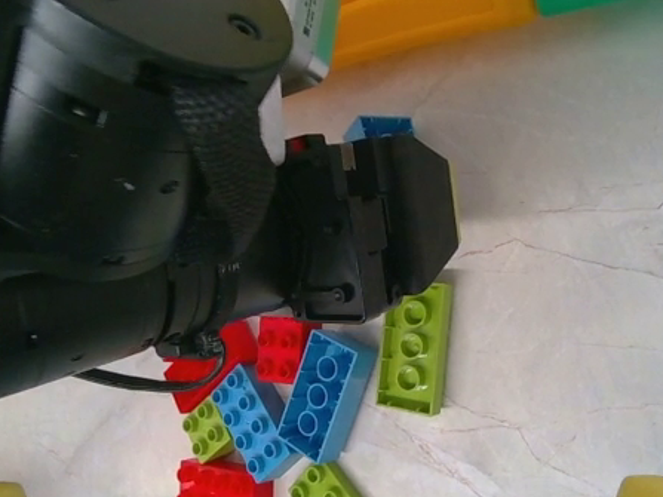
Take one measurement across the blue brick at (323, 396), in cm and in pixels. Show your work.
Physical size: about 3.7 cm
Edges: (294, 387), (357, 408)
Size in pixels = sqrt((357 - 294)^2 + (408 - 387)^2) = 66 px
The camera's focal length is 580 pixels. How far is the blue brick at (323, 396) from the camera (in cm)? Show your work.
Depth = focal length * physical size / size in pixels = 580 * 3.7 / 66 = 32.5 cm
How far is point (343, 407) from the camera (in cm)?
29.9
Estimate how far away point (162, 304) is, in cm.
16.1
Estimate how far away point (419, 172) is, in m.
0.21
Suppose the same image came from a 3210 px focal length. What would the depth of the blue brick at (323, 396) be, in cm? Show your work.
Depth = focal length * physical size / size in pixels = 3210 * 3.7 / 66 = 180.0 cm
